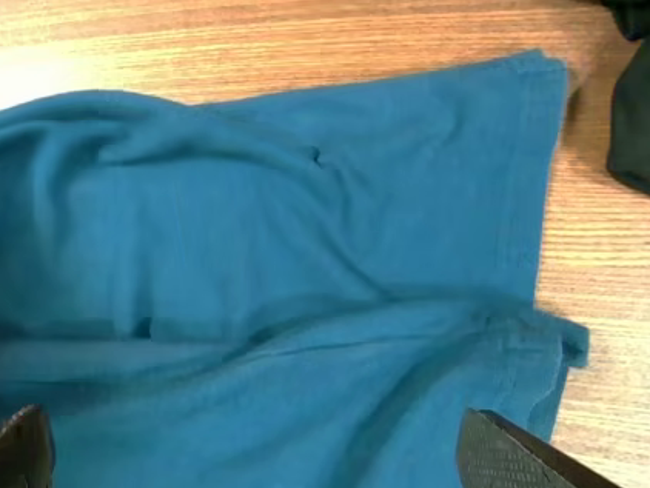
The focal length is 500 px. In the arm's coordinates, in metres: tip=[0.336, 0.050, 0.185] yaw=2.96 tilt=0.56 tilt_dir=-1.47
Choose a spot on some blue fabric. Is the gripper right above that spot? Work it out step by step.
Blue fabric: at (228, 274)
Where the gripper would land: (323, 349)
Offset right in the picture ≈ -0.055 m
Offset up in the picture ≈ 0.041 m
Picture right, in the arm's axes = (cos(yaw), sin(yaw)) = (cos(2.96), sin(2.96)) = (-0.984, 0.181)
Picture up, in the arm's axes = (-sin(yaw), cos(yaw)) = (-0.181, -0.984)
Move = offset right × picture right + offset up × picture up = -0.055 × (-0.984, 0.181) + 0.041 × (-0.181, -0.984) = (0.047, -0.050) m
New position = tip + move = (0.336, 0.050) + (0.047, -0.050) = (0.383, 0.000) m
Length of the move = √(0.047² + (-0.050)²) = 0.069 m
Lined up (within 0.02 m)? 0.069 ≥ 0.02, so no
